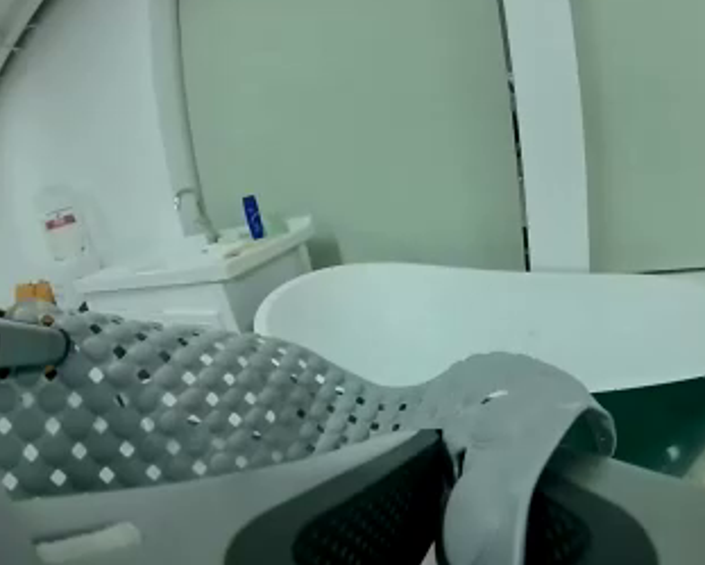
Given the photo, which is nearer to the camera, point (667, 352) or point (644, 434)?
point (644, 434)

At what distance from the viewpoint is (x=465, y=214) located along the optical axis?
1.178 m

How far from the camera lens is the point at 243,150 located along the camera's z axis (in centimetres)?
149.8

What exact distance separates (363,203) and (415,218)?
218mm

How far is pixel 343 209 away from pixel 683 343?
49.72 inches

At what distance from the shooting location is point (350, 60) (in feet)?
3.803

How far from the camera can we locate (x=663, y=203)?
31.77 inches

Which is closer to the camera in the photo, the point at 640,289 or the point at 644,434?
the point at 644,434

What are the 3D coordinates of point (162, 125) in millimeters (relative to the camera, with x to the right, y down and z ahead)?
(-891, -677, 1472)

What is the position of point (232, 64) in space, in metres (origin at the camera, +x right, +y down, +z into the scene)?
(-0.571, -0.922, 1.383)

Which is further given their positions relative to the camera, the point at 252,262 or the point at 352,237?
the point at 352,237

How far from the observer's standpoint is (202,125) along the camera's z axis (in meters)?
1.555

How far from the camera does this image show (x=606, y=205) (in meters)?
0.905

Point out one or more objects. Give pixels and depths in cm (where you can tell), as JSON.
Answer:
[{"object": "tub", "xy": [520, 323], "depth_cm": 97.8}, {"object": "mat", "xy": [474, 536]}]

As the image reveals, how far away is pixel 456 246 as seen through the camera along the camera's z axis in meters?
1.236

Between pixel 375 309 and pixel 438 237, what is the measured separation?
15.30 inches

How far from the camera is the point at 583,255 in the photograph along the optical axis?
0.907 meters

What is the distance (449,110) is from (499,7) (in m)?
0.397
